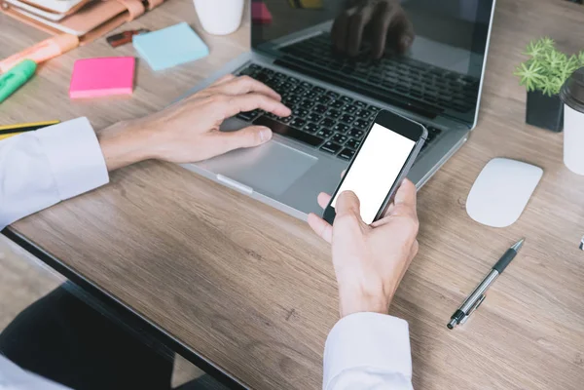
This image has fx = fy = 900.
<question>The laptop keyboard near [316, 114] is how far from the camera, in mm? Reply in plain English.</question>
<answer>1102 millimetres or so.</answer>
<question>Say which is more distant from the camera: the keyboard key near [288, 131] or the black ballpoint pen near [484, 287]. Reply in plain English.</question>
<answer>The keyboard key is deeper.</answer>
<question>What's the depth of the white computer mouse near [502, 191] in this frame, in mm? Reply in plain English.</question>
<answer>That's 1011 millimetres.</answer>
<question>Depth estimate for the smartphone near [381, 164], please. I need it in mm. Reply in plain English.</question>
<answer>940 millimetres.</answer>
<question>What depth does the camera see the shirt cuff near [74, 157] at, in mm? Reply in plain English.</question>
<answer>It's about 1035 millimetres away.</answer>
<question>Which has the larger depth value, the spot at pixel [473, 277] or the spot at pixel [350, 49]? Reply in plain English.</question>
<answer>That would be the spot at pixel [350, 49].</answer>
